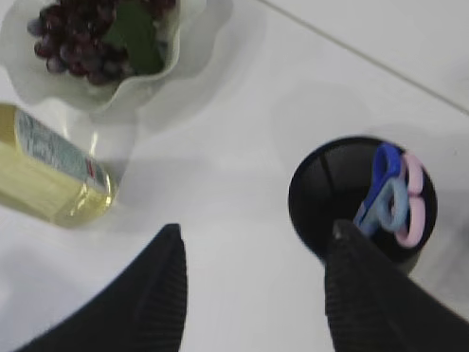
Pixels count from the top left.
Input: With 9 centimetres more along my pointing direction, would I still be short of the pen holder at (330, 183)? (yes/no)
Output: yes
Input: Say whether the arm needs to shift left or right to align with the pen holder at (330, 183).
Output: right
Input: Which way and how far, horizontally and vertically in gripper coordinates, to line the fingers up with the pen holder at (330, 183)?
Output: right 5.9 centimetres, then down 9.5 centimetres
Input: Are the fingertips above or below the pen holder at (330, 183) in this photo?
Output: below
